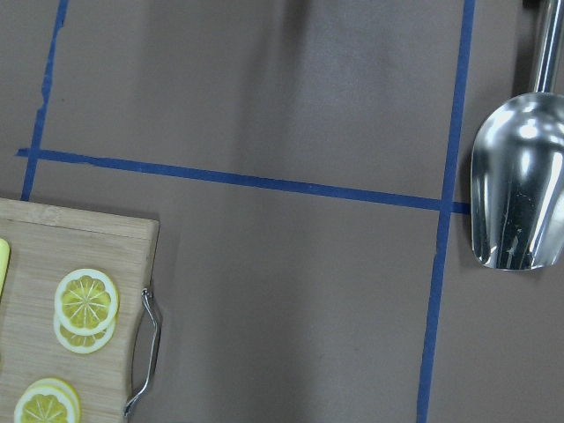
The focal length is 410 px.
depth from camera for the point at (339, 204)
Give it in inches. Answer: 15.0 inches
depth from camera for the point at (380, 307)
Give it in inches. Answer: 14.6 inches
depth from camera for the cutting board at pixel (106, 242)
Give it in inches. Answer: 14.9 inches
depth from camera for the point at (538, 240)
Give it in inches. Answer: 13.7 inches
depth from camera for the point at (303, 85)
Give it in inches. Answer: 15.4 inches
